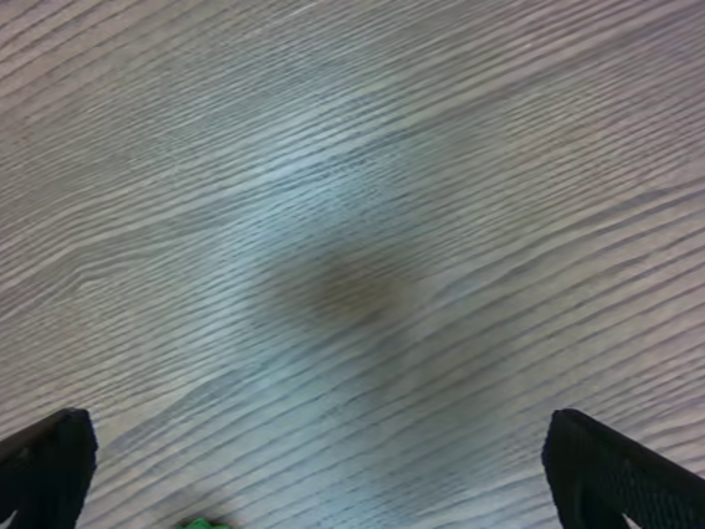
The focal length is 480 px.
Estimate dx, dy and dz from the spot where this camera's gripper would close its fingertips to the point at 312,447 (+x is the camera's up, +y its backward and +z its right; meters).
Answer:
(-0.072, -0.183, -0.015)

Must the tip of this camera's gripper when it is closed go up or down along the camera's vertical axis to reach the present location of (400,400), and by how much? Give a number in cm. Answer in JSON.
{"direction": "down", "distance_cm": 4.4}

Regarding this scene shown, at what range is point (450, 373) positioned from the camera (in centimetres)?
27.8

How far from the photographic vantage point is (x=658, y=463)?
7.3 cm

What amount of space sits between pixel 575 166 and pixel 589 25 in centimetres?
7.7

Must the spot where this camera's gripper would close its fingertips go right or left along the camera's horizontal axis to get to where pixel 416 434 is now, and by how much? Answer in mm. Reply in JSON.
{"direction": "right", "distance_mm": 45}

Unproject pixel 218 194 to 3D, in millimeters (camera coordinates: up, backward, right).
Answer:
(40, -269, -78)

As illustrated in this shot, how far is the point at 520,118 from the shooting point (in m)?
0.272

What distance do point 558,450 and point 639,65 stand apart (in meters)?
0.258

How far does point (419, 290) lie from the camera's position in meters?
0.275

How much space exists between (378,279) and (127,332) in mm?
151

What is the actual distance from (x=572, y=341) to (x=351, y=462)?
0.143 meters

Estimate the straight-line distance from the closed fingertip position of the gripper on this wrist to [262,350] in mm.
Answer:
185

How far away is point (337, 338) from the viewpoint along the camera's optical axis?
275 millimetres

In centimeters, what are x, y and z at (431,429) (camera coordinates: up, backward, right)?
(-9.5, -27.9, 4.5)

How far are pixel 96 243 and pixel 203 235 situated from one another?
6.5cm

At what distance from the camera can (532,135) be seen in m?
0.273

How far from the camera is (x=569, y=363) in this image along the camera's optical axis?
0.280 m

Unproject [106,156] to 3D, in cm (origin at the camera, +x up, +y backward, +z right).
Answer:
(6.3, -26.6, -14.4)

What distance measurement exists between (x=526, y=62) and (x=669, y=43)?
7.7 cm

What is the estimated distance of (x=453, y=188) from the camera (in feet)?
0.894

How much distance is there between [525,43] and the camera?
27.0 cm
